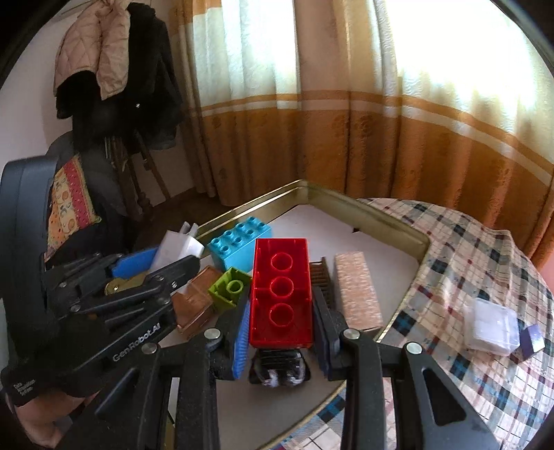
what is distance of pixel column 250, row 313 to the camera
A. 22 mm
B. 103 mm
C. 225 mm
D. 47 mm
B
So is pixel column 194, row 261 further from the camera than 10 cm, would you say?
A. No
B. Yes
B
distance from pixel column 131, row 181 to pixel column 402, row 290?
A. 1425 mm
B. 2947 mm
A
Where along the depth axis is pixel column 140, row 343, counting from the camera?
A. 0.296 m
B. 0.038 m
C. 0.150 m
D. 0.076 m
D
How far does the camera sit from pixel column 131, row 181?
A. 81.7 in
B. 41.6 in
B
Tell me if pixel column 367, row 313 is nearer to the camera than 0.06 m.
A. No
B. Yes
A
